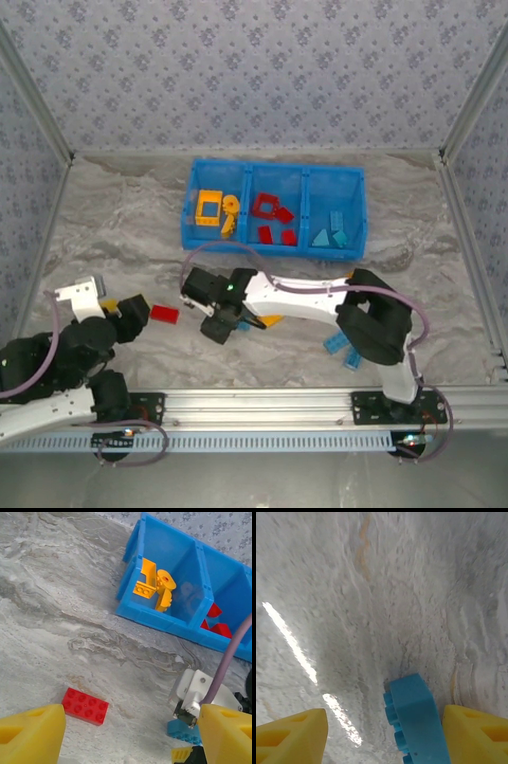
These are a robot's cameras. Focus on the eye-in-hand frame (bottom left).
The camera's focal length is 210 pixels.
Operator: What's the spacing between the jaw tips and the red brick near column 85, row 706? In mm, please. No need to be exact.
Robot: Close to 212mm.
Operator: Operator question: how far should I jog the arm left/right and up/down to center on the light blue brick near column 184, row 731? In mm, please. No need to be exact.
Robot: Roughly 82mm right and 193mm down.
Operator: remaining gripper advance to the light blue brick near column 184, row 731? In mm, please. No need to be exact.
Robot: 154mm or so.
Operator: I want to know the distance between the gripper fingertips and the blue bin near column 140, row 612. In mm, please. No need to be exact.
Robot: approx 298mm
